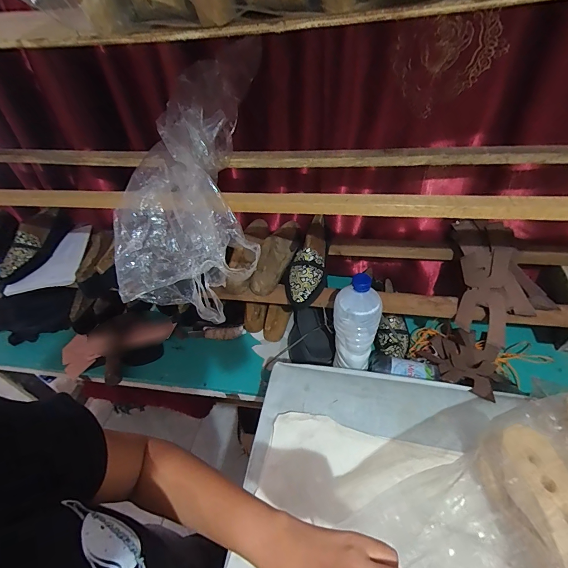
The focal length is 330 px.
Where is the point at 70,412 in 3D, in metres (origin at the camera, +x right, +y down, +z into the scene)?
(-0.189, 0.113, 0.292)

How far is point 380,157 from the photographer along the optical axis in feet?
1.997

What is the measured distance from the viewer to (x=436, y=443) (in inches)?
21.14

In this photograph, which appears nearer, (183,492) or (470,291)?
(183,492)

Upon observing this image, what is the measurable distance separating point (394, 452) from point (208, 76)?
69.3 centimetres

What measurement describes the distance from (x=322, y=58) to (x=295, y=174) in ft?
0.745

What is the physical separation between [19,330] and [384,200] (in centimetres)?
95.5

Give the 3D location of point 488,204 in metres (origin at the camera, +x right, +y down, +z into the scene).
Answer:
(0.285, -0.111, 0.462)

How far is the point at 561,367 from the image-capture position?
2.477 feet

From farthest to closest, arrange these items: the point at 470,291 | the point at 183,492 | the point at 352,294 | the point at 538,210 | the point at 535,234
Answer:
1. the point at 535,234
2. the point at 470,291
3. the point at 352,294
4. the point at 538,210
5. the point at 183,492

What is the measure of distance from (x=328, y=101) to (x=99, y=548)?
757 mm

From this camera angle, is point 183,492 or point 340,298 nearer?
point 183,492

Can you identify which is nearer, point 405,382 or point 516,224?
point 405,382

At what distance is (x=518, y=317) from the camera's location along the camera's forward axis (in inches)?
24.31

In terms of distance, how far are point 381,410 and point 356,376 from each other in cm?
7.4

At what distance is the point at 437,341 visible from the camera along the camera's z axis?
2.646ft

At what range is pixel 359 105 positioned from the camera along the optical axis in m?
0.678

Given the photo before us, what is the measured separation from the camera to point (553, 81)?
545mm

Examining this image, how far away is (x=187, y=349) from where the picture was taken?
2.851 feet

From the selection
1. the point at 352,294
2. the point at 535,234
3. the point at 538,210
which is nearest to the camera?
the point at 538,210

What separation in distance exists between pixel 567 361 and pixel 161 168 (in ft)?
3.109

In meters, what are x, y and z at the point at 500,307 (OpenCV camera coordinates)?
(0.405, 0.043, 0.621)

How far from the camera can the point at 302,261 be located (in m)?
0.685
